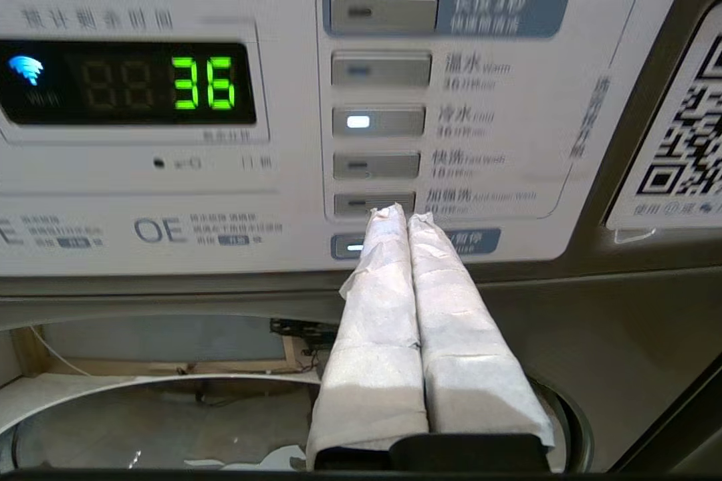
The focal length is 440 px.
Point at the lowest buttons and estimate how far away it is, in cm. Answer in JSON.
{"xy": [374, 202], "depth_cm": 15.1}
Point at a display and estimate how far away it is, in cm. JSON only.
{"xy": [201, 82], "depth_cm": 11.8}
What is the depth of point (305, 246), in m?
0.16
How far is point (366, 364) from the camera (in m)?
0.09
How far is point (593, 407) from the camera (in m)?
0.30
